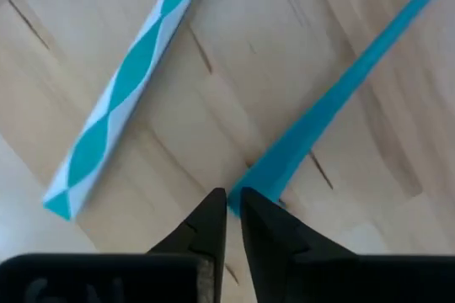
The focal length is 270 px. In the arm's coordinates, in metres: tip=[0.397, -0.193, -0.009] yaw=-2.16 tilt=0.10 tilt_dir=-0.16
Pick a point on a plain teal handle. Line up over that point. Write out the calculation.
Plain teal handle: at (331, 109)
Spot straight below the gripper: (235, 198)
Gap right in the image ≈ 0.029 m
Gap up in the image ≈ 0.036 m
Image right, in the arm's axes = (cos(yaw), sin(yaw)) = (cos(-2.16), sin(-2.16)) = (-0.556, -0.831)
Image up, in the arm's axes = (-sin(yaw), cos(yaw)) = (0.831, -0.556)
Move = gap right × image right + gap up × image up = 0.029 × (-0.556, -0.831) + 0.036 × (0.831, -0.556) = (0.014, -0.044) m
Target = tip + move = (0.397, -0.193) + (0.014, -0.044) = (0.411, -0.237) m
Distance to move = √(0.014² + (-0.044)²) = 0.046 m
Lined up before moving (within 0.02 m)? 0.046 ≥ 0.02, so no
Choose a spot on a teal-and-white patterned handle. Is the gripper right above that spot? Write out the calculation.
Teal-and-white patterned handle: at (115, 109)
Spot straight below the gripper: (235, 198)
Gap right in the image ≈ -0.039 m
Gap up in the image ≈ 0.037 m
Image right, in the arm's axes = (cos(yaw), sin(yaw)) = (cos(-2.16), sin(-2.16)) = (-0.556, -0.831)
Image up, in the arm's axes = (-sin(yaw), cos(yaw)) = (0.831, -0.556)
Move = gap right × image right + gap up × image up = -0.039 × (-0.556, -0.831) + 0.037 × (0.831, -0.556) = (0.052, 0.012) m
Target = tip + move = (0.397, -0.193) + (0.052, 0.012) = (0.449, -0.181) m
Distance to move = √(0.052² + 0.012²) = 0.053 m
Lined up (within 0.02 m)? 0.053 ≥ 0.02, so no
